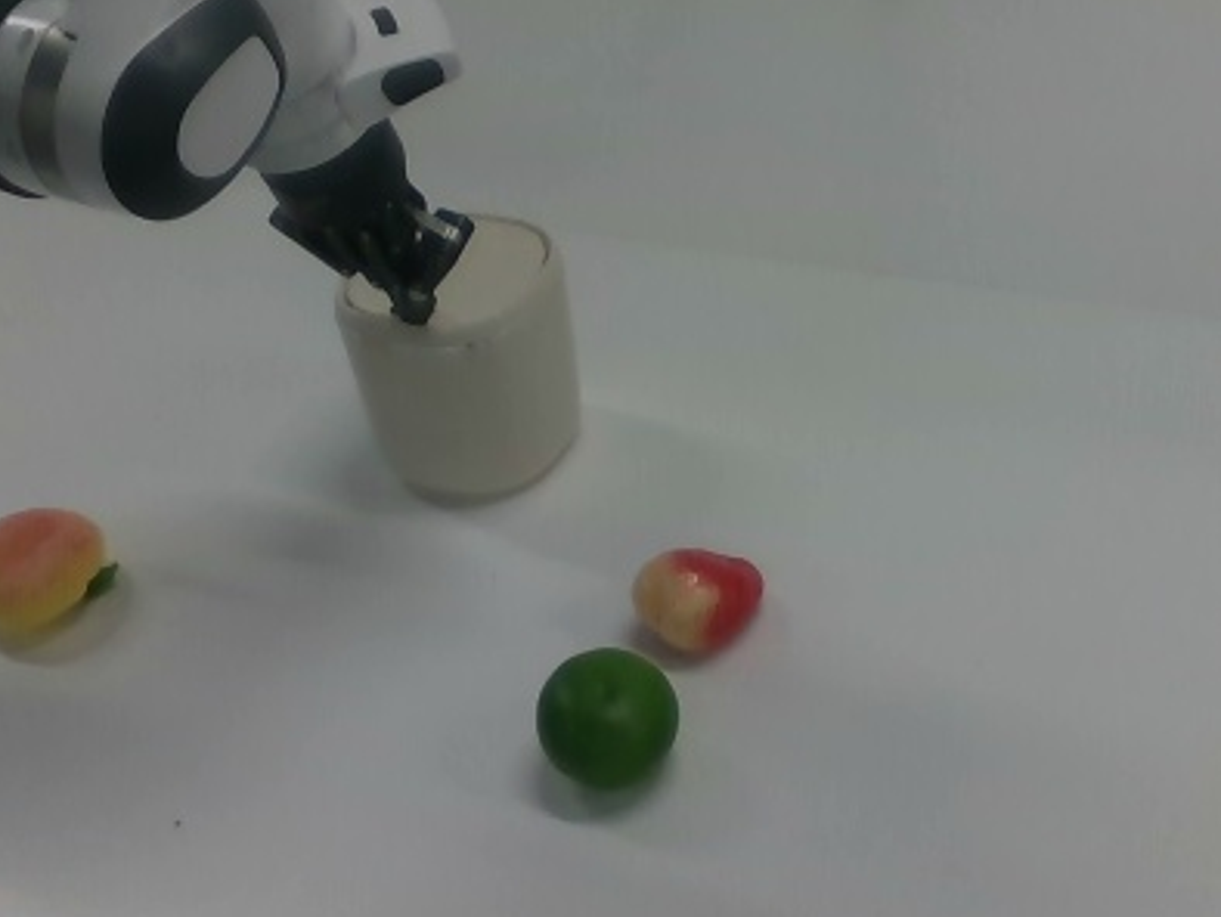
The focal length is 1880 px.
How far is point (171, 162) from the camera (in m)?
0.826
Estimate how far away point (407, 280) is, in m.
1.074
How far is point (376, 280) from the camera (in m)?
1.083
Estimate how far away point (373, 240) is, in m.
1.027
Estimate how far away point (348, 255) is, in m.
1.060
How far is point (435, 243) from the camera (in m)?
1.032
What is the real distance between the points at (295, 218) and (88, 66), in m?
0.204
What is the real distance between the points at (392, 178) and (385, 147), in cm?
1.8
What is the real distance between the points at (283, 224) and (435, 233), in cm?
10.3
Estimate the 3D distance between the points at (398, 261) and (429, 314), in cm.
5.6
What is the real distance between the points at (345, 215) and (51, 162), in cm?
19.3
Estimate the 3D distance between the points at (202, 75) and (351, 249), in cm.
24.1
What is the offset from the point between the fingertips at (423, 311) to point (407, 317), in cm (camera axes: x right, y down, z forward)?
-0.8, 0.4, -1.2
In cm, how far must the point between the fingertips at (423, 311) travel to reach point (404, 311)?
1.9
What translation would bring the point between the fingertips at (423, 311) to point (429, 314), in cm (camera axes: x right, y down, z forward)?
0.6, 0.2, -1.8
